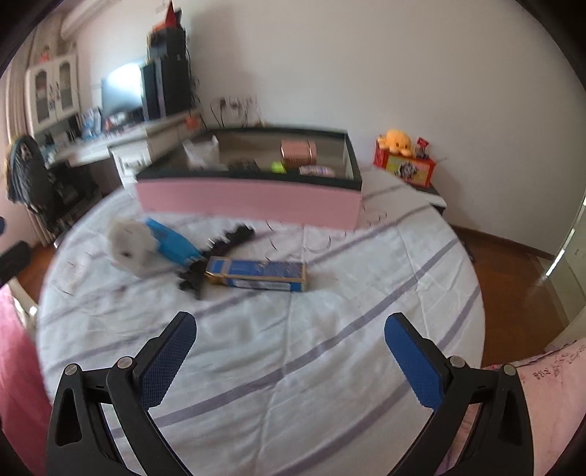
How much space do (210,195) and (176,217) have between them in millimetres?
55

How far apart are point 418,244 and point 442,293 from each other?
0.068m

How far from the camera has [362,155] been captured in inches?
49.14

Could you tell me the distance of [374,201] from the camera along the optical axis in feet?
0.931

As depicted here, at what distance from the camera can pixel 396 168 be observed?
3.468ft

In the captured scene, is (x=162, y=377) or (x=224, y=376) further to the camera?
(x=224, y=376)

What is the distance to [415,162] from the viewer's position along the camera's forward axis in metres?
1.006

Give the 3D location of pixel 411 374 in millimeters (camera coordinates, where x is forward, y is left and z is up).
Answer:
(73, -50, -51)

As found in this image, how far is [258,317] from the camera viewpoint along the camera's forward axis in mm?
158

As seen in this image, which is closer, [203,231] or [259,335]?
[259,335]

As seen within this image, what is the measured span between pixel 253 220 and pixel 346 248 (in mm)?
105

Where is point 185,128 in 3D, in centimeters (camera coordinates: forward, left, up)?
(105.0, 58.6, 69.1)

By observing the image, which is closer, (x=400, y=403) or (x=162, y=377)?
(x=162, y=377)

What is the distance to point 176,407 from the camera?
10.1 cm

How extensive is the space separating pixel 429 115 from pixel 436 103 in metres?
0.105

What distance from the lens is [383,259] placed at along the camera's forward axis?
0.202m

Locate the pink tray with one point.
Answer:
(249, 201)

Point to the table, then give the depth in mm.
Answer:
(329, 366), 128 mm

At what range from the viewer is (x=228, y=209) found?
24.6 cm
